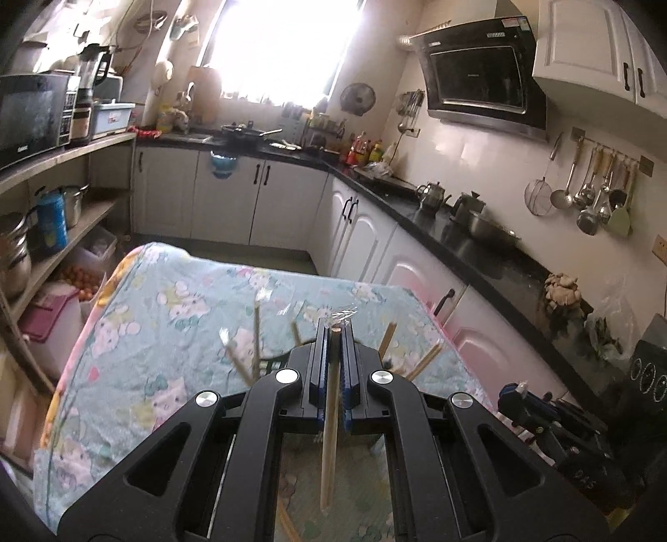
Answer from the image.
- distance from camera to the spot at pixel <149, 324>: 14.3 inches
- Euclidean the spot at pixel <488, 146>–the spot at pixel <149, 324>: 61.3 inches
- line length the spot at pixel <334, 146> to the spot at pixel <440, 156>: 34.0 inches
- estimated depth of the spot at pixel <440, 156>: 56.7 inches
